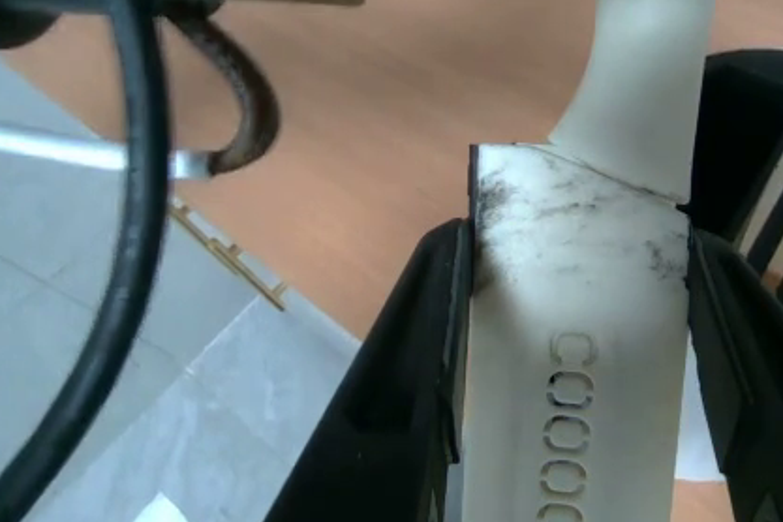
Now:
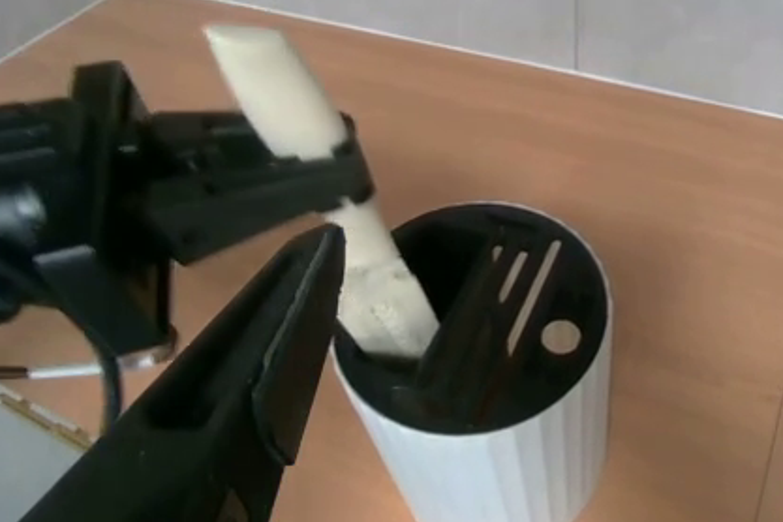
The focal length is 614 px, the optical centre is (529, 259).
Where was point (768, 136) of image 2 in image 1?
out of view
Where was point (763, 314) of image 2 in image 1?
out of view
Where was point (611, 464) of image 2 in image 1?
out of view
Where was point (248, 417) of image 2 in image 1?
on the gripper
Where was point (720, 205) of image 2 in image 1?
out of view
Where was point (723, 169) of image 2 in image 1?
out of view
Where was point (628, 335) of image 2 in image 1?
out of view
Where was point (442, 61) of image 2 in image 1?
out of view
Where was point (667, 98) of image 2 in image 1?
out of view
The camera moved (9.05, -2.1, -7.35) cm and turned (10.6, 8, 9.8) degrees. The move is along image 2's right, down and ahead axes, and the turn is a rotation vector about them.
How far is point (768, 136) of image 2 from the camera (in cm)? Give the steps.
Same point in image 1: out of view, so can't triangulate
Depth ≈ 69.1 cm
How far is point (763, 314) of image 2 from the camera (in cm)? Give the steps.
Same point in image 1: out of view, so can't triangulate
Depth ≈ 54.1 cm
